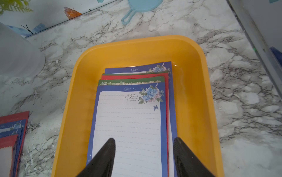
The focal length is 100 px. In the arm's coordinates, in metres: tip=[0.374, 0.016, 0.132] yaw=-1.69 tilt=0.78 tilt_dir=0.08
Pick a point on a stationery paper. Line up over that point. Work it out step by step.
Stationery paper: pixel (129, 122)
Spot straight below the gripper: (152, 132)
Offset right in the image ≈ -0.048 m
Offset up in the image ≈ 0.016 m
Image right, in the arm's axes = (cos(yaw), sin(yaw)) = (cos(-1.69), sin(-1.69)) = (-0.119, -0.993)
Image up, in the arm's axes = (-sin(yaw), cos(yaw)) = (0.993, -0.119)
Move = offset right · image right + offset up · image up = -0.048 · (-0.119, -0.993) + 0.016 · (0.993, -0.119) = (0.022, 0.046) m
Goal = tip + move = (0.374, 0.016) + (0.022, 0.046) = (0.396, 0.062) m
Distance to move = √(0.022² + 0.046²) = 0.051 m
Lined up already (within 0.02 m)? 0.051 ≥ 0.02, so no
